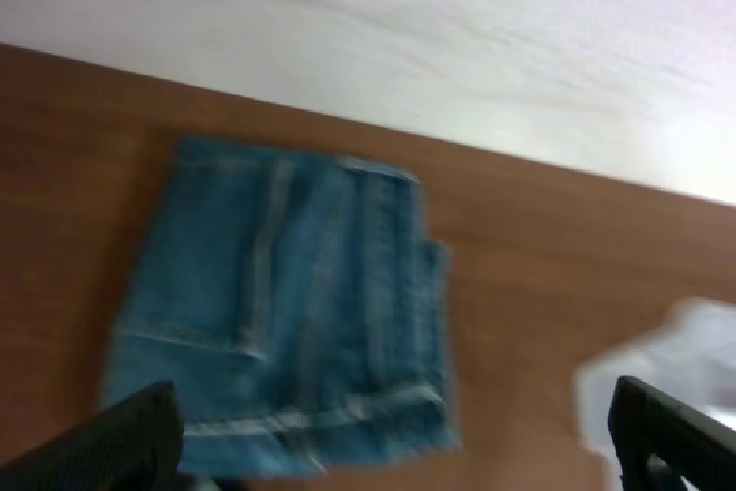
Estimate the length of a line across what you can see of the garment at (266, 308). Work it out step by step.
True size ~ 21.8 cm
Opposite edges: (123, 308), (443, 308)
Apparent size = 443 - 123 = 320 px
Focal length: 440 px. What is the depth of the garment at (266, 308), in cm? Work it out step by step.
Distance from the camera = focal length * true size / apparent size = 440 * 21.8 / 320 = 30.0 cm
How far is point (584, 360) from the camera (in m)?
0.400
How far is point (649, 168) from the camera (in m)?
0.496
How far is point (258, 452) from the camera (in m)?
0.255
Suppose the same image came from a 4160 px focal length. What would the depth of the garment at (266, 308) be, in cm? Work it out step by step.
Distance from the camera = focal length * true size / apparent size = 4160 * 21.8 / 320 = 283.4 cm
